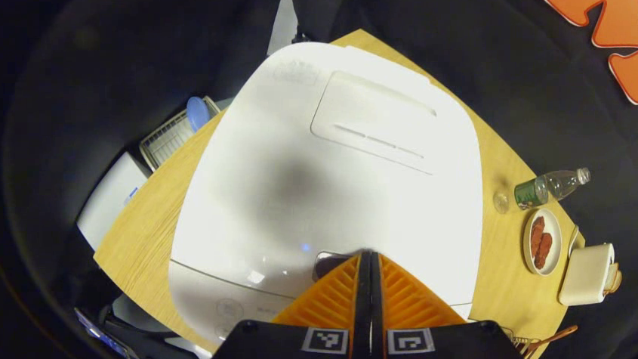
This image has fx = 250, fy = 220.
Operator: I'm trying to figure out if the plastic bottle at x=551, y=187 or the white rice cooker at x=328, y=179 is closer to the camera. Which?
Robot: the white rice cooker
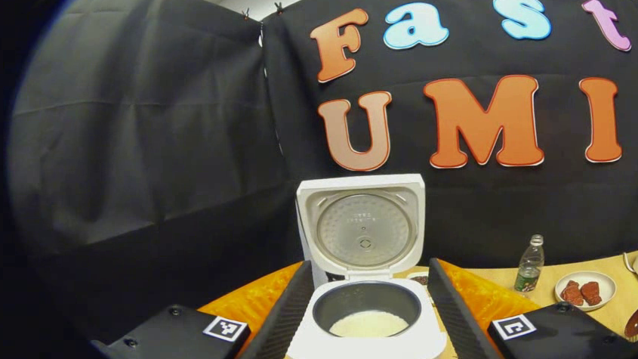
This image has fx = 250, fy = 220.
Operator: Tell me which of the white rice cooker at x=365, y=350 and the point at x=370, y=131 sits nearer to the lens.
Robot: the white rice cooker at x=365, y=350
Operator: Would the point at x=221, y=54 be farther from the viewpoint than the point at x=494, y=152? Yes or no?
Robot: yes
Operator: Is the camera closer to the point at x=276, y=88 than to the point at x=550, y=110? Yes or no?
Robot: no
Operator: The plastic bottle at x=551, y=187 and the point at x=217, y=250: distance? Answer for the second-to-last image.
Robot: about 47.5cm
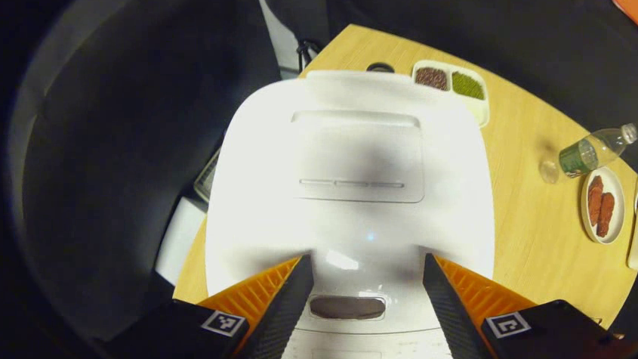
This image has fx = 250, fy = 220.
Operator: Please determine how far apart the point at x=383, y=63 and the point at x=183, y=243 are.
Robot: about 93.0cm
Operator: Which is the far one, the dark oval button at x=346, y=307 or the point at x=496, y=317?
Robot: the dark oval button at x=346, y=307
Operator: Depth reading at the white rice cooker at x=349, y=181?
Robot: about 18.1cm
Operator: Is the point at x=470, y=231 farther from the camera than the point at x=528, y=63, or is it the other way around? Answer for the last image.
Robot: the point at x=528, y=63
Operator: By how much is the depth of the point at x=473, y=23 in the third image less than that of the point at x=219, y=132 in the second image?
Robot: 52.0cm
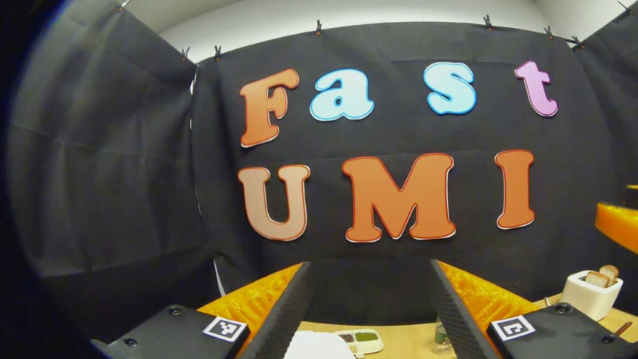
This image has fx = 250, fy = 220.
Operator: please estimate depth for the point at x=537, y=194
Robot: about 51.1cm
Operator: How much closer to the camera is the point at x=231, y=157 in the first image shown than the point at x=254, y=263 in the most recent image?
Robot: 83.6cm
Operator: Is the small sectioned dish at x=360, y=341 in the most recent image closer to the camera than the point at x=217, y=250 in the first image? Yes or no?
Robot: no
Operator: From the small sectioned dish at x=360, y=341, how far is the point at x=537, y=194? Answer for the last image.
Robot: about 77.4cm
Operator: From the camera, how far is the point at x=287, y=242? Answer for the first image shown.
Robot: about 14.5cm
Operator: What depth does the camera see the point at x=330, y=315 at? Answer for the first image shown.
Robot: about 8.3cm
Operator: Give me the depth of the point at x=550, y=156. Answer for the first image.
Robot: about 42.7cm
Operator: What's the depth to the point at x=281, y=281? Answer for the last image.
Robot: about 12.4cm
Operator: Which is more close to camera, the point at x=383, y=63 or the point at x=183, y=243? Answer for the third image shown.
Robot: the point at x=383, y=63
